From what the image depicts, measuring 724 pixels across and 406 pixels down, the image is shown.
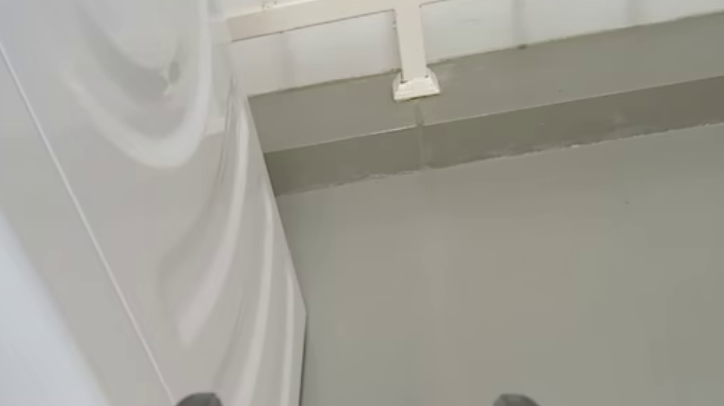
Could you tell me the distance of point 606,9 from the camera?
1.327 metres

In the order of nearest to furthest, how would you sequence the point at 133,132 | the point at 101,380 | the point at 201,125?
the point at 101,380
the point at 133,132
the point at 201,125

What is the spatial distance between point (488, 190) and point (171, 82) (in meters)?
0.669

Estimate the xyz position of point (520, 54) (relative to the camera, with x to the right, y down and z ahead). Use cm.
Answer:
(28.1, -25.7, 131.6)

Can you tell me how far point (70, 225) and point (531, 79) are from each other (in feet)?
3.310

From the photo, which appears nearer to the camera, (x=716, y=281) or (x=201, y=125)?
(x=201, y=125)

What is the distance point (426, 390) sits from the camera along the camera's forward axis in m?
0.704

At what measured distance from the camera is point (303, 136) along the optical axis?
3.814ft

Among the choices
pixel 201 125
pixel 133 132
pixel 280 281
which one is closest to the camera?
pixel 133 132

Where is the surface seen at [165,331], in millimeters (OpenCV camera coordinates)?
(-111, 71, 373)

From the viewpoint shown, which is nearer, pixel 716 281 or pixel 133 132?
pixel 133 132

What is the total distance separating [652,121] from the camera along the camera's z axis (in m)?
1.106

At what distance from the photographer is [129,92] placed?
1.306ft

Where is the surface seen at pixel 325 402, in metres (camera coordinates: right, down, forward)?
(-0.040, 0.212, 0.708)

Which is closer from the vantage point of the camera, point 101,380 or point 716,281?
point 101,380

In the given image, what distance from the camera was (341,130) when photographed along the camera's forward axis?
1.152 meters

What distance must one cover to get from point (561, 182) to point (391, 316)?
373 mm

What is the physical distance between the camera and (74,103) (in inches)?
12.69

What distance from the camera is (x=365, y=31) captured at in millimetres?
1276

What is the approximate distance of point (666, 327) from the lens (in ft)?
2.373

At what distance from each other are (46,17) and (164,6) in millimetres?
193

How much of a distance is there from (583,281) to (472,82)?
516 mm

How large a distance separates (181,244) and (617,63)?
958 mm
